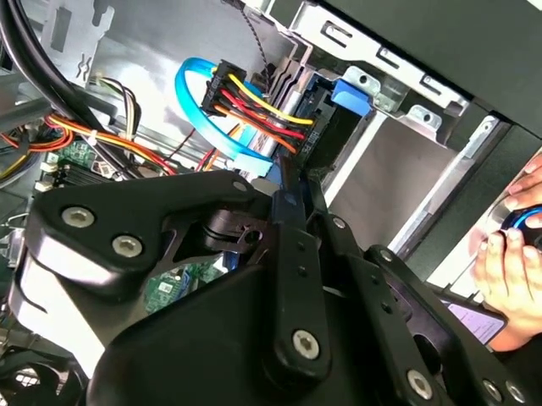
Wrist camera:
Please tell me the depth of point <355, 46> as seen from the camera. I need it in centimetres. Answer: Approximately 12.8 centimeters.
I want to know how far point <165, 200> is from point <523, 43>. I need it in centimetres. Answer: Straight line: 14.4 centimeters.
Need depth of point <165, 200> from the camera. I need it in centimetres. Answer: Around 8.9 centimeters.
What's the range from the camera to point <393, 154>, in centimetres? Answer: That's 24.4 centimeters.
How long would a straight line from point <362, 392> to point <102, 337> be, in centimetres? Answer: Just about 5.2 centimeters.
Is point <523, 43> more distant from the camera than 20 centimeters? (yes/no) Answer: no
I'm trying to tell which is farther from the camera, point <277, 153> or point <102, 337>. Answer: point <277, 153>
